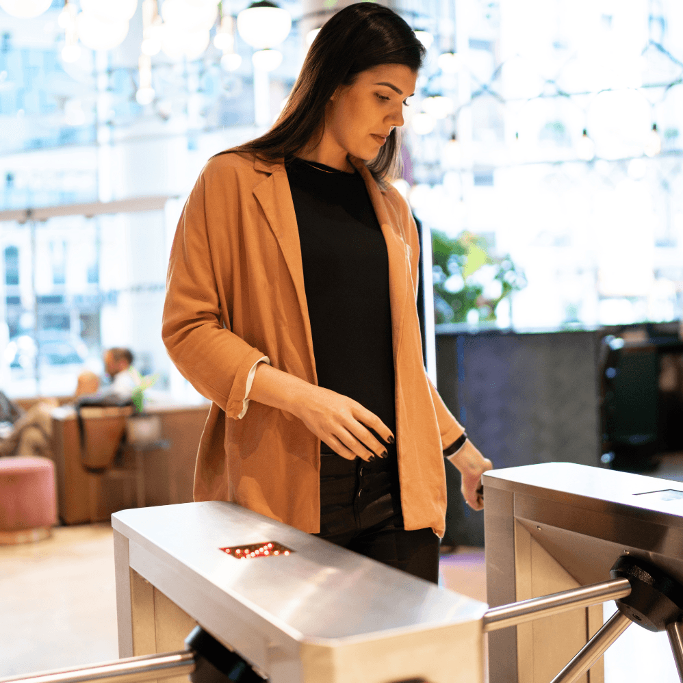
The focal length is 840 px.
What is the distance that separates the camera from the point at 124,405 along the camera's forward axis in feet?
18.8

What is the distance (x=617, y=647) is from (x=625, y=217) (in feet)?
20.9

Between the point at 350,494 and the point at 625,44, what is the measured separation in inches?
336

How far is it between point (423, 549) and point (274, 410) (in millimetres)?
319

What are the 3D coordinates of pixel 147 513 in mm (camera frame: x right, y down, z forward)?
(-250, 221, 1082)

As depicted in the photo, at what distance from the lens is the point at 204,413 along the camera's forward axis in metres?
6.00

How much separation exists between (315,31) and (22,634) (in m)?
3.42

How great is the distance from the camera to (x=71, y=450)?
5.73 metres

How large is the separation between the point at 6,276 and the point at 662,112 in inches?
279

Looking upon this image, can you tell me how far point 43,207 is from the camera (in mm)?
8994

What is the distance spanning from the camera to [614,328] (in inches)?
251

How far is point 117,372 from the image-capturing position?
6.45m

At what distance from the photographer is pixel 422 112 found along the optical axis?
263 inches

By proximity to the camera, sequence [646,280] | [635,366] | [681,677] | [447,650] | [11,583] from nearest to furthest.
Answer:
1. [447,650]
2. [681,677]
3. [11,583]
4. [635,366]
5. [646,280]

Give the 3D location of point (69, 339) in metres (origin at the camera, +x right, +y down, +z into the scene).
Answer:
(-2.93, -0.02, 9.04)

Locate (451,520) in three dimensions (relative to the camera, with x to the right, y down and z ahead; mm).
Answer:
(567, 924, 4337)

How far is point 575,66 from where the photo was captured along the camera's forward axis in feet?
28.0

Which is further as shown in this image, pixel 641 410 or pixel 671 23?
pixel 671 23

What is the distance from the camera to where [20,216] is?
29.3 ft

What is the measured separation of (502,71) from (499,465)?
5.69m

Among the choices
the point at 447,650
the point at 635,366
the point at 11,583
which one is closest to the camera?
the point at 447,650

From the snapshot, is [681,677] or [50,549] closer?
[681,677]

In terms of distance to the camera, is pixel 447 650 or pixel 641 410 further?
pixel 641 410
